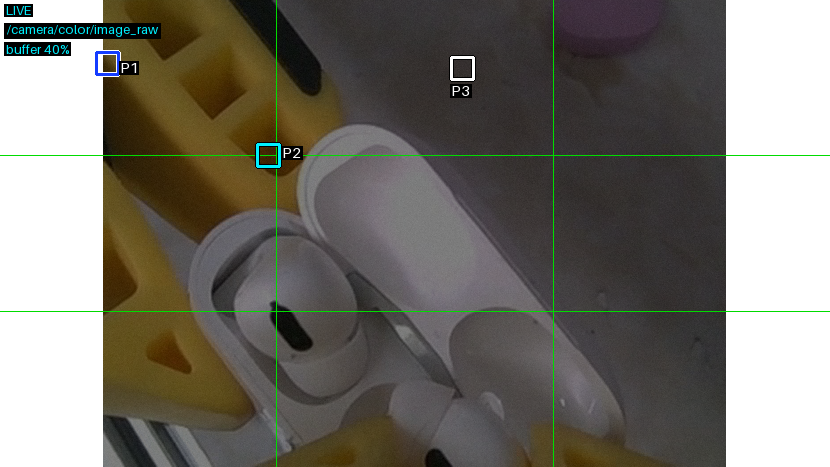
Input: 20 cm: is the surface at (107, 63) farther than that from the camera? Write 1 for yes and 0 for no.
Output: 0
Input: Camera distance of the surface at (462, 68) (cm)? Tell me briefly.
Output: Its depth is about 38.3 cm.
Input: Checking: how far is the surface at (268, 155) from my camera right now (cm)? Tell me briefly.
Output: 11.5 cm or so.
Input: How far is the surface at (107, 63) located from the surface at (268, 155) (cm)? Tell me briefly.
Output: 2.8 cm
